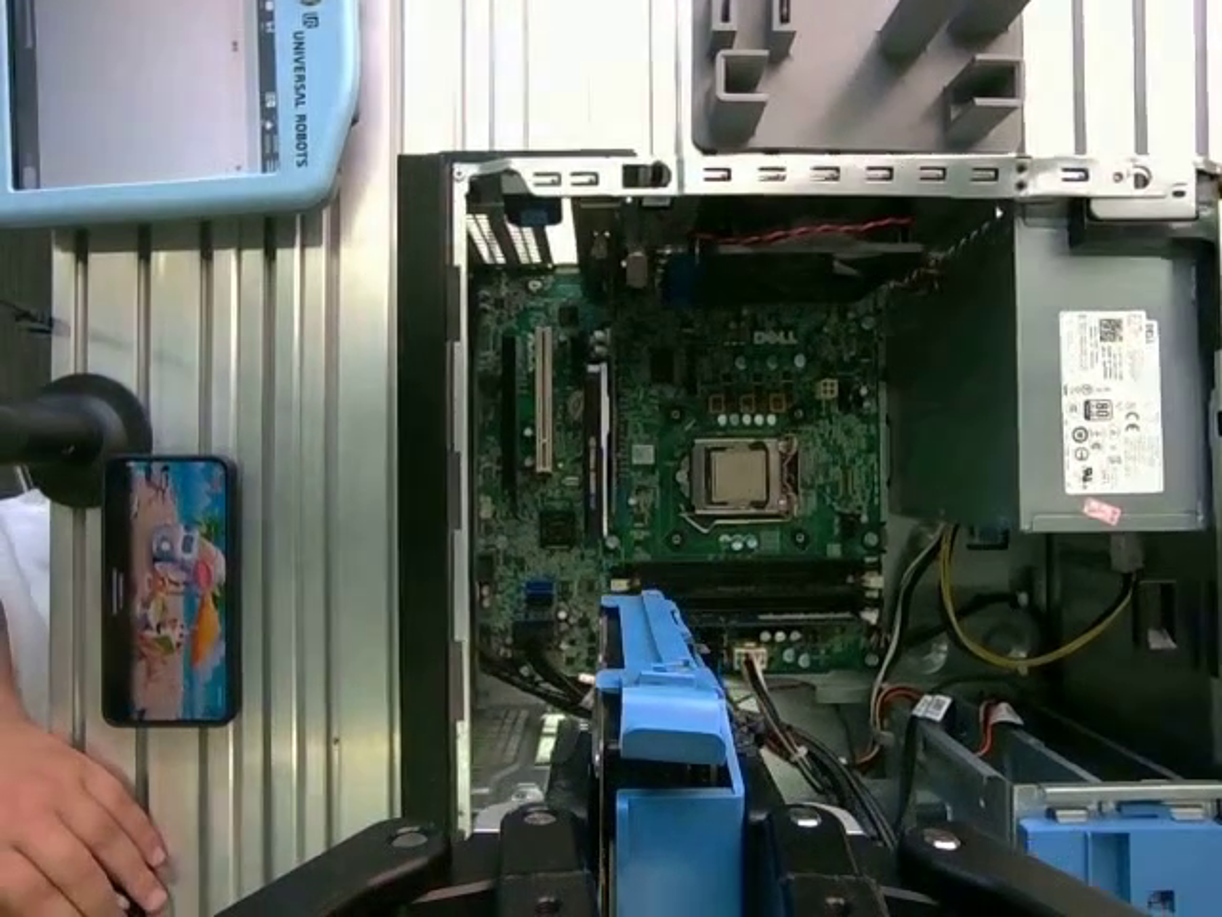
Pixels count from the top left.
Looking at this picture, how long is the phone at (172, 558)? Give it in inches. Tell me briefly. Estimated 6.4 inches.
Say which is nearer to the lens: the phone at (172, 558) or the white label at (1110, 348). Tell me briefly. The white label.
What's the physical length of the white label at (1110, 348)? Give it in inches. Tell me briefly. Probably 3.0 inches.
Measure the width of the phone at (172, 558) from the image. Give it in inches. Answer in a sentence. My estimate is 3.2 inches.
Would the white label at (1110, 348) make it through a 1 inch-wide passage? No
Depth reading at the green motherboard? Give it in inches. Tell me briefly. Depth: 17.9 inches.
